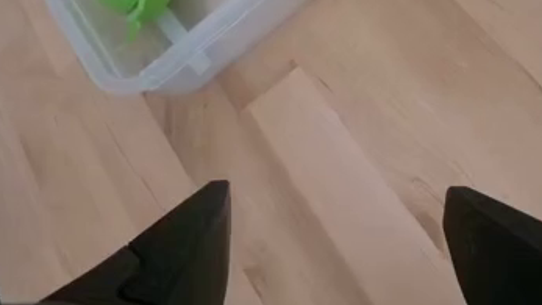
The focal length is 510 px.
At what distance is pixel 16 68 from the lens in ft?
1.234

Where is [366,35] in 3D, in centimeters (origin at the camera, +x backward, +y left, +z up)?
(-29.2, -5.6, 6.8)

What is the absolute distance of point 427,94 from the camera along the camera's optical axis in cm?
27.4

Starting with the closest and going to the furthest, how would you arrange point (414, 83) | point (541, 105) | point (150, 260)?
point (150, 260)
point (541, 105)
point (414, 83)

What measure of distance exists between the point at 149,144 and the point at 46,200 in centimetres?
8.2

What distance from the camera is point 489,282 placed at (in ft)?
0.298

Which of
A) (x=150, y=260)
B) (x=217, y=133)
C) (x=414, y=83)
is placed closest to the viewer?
(x=150, y=260)

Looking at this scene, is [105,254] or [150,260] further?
[105,254]

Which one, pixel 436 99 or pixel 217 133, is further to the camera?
pixel 217 133

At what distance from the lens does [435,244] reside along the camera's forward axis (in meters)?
0.257

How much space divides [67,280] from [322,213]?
0.166 m

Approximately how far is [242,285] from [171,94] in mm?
126

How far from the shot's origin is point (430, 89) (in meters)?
0.274

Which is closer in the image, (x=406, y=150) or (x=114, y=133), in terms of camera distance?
(x=406, y=150)

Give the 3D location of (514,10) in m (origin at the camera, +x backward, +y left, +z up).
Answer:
(-0.268, -0.133, 0.077)

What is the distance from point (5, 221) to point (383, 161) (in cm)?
25.3

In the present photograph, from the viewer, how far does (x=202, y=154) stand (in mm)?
311

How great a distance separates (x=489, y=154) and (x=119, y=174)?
0.719 ft

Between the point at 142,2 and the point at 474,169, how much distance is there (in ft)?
0.695

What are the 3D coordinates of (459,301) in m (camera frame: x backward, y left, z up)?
(-0.248, -0.092, -0.072)

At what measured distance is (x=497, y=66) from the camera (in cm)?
26.5

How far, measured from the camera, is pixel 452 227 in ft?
0.348

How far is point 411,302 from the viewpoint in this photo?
0.255m
